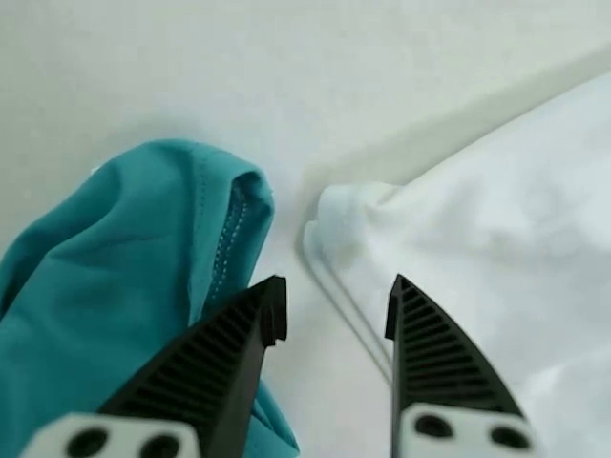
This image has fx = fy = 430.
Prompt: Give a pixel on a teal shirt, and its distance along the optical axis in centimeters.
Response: 124,258, 13.9 cm

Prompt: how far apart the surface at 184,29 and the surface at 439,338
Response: 11.1 cm.

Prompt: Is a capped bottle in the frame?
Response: No.

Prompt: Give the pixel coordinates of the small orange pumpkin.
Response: No small orange pumpkin visible.

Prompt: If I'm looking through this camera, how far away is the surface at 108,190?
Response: 13.1 cm.

